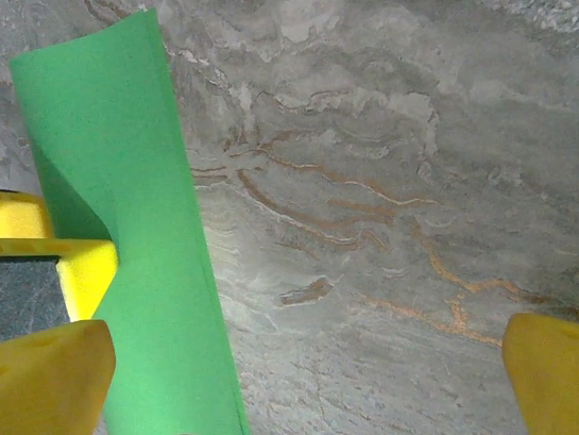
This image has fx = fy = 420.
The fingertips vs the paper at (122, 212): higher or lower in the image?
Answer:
lower
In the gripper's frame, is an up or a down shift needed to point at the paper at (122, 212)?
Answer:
down
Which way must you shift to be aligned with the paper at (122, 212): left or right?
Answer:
left
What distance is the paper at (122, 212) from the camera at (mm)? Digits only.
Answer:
195
